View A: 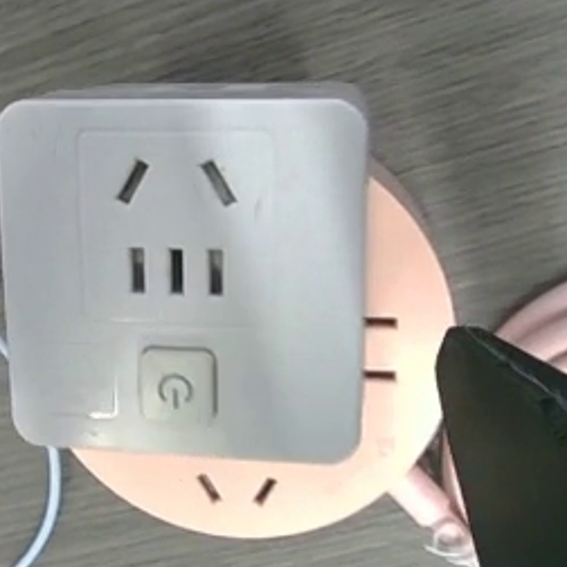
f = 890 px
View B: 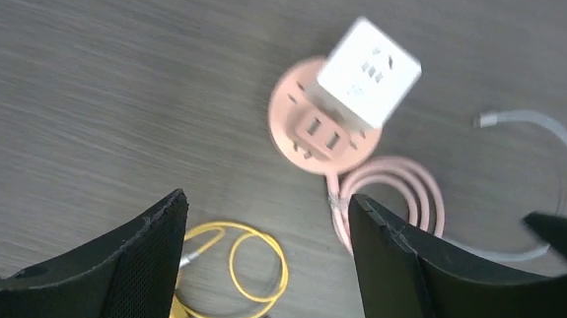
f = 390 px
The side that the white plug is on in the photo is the right.
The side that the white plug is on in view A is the left.
